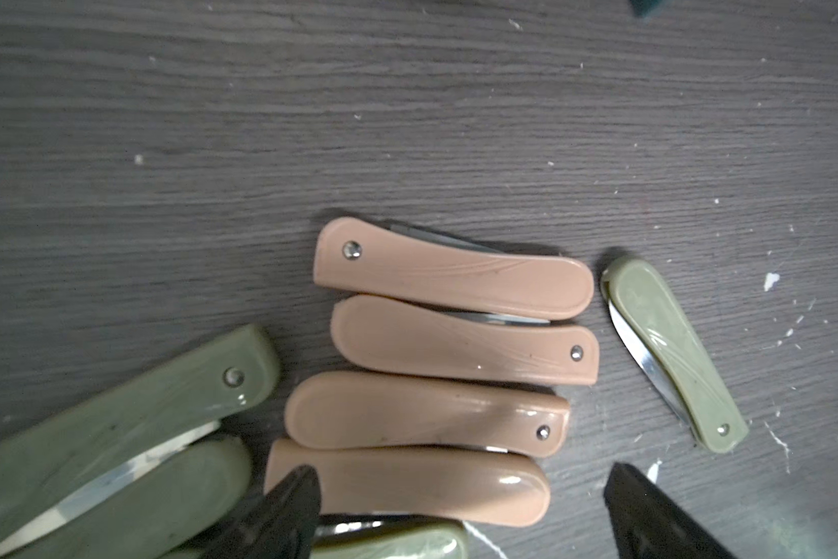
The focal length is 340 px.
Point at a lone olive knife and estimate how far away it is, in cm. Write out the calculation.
Pixel: (672, 354)
Endpoints: (614, 261), (727, 451)
Size in the image = sqrt((727 - 614)^2 + (451 - 261)^2) = 221 px
Real size: about 9.8 cm
Distance from the camera = focal length * real size / size in the image = 340 * 9.8 / 221 = 15.1 cm
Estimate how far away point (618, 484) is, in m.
0.091
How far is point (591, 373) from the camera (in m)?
0.129
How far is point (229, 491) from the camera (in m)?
0.100
